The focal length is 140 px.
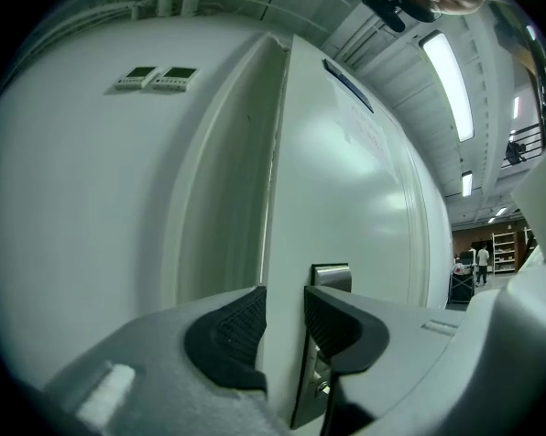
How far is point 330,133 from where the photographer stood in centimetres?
21.5

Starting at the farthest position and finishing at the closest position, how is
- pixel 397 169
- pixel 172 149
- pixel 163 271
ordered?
pixel 397 169, pixel 172 149, pixel 163 271

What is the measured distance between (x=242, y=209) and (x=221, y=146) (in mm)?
105

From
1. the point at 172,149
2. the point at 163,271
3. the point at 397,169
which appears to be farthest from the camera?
the point at 397,169

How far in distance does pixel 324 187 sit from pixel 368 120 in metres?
0.412

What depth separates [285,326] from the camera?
0.402ft

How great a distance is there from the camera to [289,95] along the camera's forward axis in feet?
0.621

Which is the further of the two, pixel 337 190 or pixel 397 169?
pixel 397 169

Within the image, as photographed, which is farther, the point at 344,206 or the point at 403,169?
the point at 403,169

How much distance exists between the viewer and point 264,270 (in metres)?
0.128

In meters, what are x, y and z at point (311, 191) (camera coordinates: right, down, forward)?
(0.049, -0.033, 0.169)

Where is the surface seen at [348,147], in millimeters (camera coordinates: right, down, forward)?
(147, -142, 235)

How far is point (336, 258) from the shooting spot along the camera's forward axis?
0.170 m

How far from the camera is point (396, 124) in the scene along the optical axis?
669 mm

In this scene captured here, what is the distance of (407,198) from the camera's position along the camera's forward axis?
0.403m

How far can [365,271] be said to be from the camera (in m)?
0.198

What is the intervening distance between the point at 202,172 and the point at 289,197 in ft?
0.390

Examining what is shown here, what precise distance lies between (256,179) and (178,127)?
0.158m

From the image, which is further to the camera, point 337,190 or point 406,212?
point 406,212

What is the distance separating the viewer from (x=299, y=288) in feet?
0.452

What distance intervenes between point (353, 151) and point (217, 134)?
0.825ft

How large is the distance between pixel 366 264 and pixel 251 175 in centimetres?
23.4

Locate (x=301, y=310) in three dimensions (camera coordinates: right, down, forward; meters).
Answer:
(0.031, 0.104, 0.134)
